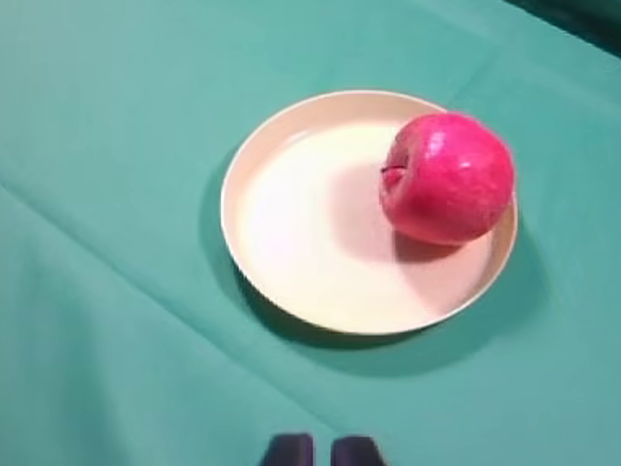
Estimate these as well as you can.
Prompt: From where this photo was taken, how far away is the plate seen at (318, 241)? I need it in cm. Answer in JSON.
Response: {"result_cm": 50.5}

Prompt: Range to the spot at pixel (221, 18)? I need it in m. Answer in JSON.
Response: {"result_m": 0.620}

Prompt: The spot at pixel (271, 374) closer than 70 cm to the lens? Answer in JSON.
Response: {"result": true}

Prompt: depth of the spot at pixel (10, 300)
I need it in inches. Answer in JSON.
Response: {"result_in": 19.2}

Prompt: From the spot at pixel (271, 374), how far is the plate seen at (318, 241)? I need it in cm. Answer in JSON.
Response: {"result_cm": 9.4}

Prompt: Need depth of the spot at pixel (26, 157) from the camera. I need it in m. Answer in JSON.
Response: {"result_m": 0.548}

